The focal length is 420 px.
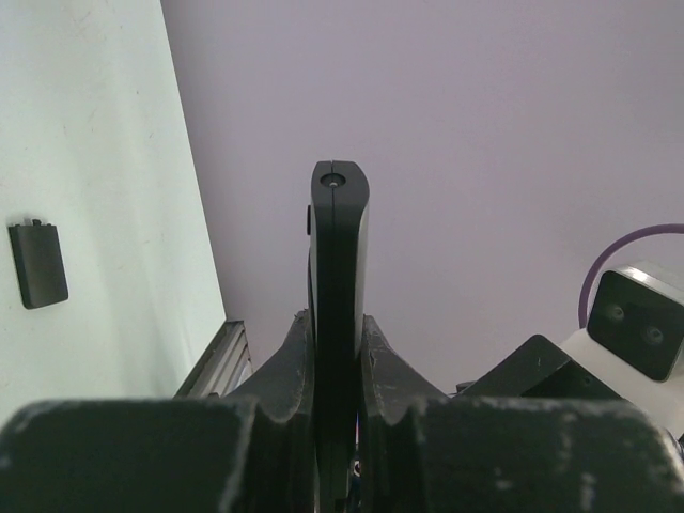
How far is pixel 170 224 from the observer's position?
20.77 inches

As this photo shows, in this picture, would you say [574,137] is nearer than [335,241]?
No

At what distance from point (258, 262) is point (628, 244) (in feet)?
2.226

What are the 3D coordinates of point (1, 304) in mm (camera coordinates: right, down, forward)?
(-214, 27, 257)

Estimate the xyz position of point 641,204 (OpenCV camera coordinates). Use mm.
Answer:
(530, -99, 740)

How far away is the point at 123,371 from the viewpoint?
38.4 cm

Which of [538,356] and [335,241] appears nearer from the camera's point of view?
[335,241]

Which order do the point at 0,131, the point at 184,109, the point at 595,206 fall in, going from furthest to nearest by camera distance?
the point at 595,206 > the point at 184,109 > the point at 0,131

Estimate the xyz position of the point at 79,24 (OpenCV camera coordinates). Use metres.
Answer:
(-0.245, -0.218, 0.381)

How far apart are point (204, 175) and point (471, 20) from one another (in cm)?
50.0

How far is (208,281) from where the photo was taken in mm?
644

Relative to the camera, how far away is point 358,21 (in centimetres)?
65.3

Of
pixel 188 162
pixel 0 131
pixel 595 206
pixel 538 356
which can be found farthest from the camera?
pixel 595 206

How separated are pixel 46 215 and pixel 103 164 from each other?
10.2 cm

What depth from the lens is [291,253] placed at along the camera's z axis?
747mm

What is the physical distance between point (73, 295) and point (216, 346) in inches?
14.52

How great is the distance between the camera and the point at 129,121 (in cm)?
45.4

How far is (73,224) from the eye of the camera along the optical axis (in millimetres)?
337

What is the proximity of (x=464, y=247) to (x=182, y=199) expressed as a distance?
474 mm

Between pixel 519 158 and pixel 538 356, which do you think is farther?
pixel 519 158

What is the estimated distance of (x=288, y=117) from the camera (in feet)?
2.248

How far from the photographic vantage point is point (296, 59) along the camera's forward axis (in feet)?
2.180

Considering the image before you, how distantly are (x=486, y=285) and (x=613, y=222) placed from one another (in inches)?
9.93
